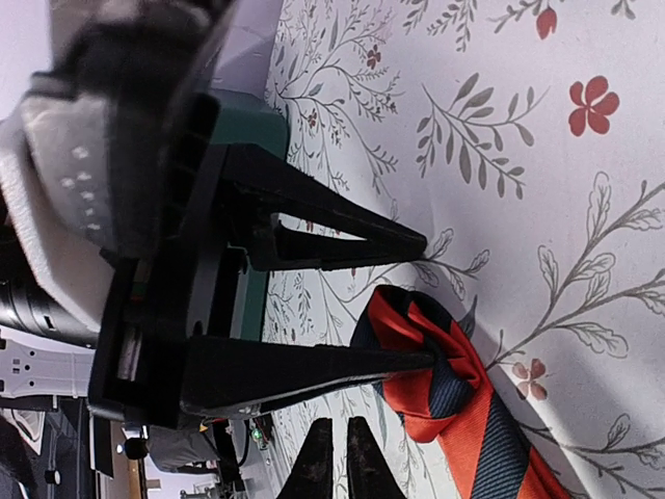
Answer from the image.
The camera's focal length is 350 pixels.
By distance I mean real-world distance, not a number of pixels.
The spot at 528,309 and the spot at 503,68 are 7.7 cm apart.
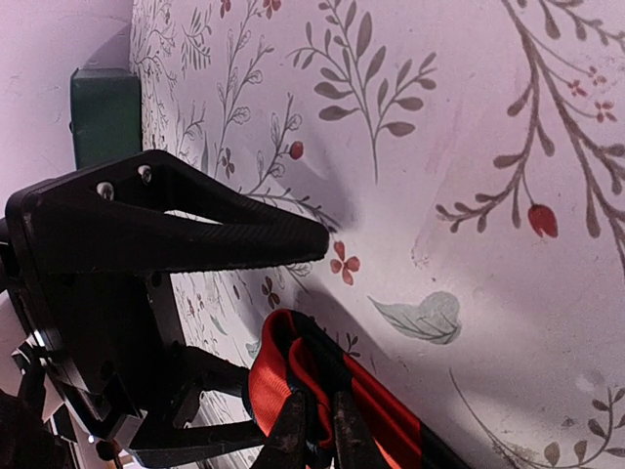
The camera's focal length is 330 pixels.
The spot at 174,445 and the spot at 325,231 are 10.0 cm apart.
